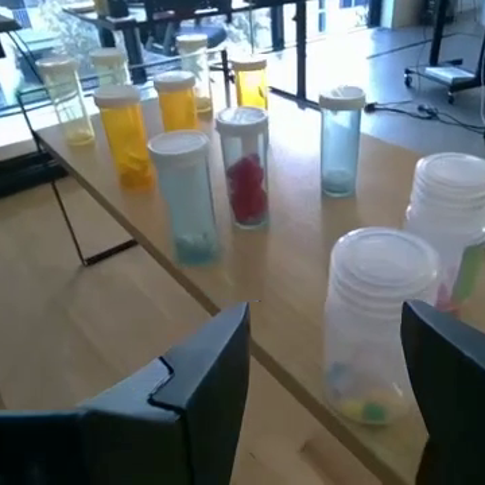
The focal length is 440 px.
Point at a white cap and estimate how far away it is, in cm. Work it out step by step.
Location: (344, 99)
Opposite edges: (319, 97), (364, 97)
Span in pixels = 364 - 319 = 45 px
True span ≈ 2.4 cm
Distance = focal length × true span / span in pixels = 440 × 2.4 / 45 = 23.5 cm
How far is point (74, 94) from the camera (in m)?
0.334
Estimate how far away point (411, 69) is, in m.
3.534
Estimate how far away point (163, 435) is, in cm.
5.0
